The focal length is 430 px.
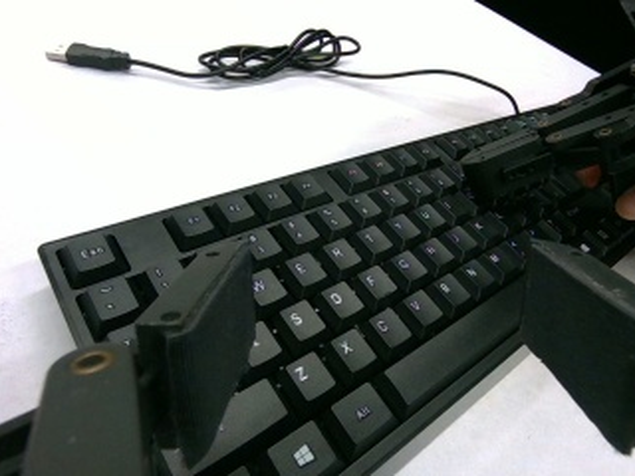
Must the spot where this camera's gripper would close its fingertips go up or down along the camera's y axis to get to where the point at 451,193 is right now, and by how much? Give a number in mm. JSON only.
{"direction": "up", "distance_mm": 31}

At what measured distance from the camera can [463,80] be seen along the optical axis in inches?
15.37

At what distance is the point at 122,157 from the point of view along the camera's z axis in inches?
8.81

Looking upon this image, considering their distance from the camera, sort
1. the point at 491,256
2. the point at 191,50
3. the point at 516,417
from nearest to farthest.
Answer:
the point at 516,417 → the point at 491,256 → the point at 191,50

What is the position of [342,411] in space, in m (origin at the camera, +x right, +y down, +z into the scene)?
(0.008, 0.055, 0.137)

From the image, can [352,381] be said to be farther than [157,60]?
No

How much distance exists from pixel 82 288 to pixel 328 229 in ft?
0.308

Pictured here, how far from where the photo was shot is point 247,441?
127mm

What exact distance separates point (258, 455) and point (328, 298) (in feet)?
0.189

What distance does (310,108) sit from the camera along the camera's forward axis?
296mm

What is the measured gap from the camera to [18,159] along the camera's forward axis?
8.23 inches

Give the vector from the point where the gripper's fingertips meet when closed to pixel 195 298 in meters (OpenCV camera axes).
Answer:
(-0.041, 0.004, -0.036)

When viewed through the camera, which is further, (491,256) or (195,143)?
(195,143)

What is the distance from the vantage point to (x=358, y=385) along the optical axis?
0.490 feet

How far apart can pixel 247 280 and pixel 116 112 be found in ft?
0.646

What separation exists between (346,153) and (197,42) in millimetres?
154

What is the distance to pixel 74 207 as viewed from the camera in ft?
0.643

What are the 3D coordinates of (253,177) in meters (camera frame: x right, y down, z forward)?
(-0.034, -0.032, 0.234)

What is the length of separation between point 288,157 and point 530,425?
0.596 ft

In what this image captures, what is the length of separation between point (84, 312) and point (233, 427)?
64mm

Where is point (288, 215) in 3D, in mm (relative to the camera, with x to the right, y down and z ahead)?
(-12, -10, 194)

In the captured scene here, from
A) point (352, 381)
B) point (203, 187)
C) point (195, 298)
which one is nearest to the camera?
point (195, 298)

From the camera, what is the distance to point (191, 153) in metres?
0.237

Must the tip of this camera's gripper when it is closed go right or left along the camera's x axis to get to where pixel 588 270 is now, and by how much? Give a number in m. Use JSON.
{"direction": "right", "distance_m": 0.032}

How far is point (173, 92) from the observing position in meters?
0.275

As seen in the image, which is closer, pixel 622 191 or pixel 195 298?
pixel 195 298

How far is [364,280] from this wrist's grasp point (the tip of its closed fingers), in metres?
0.062
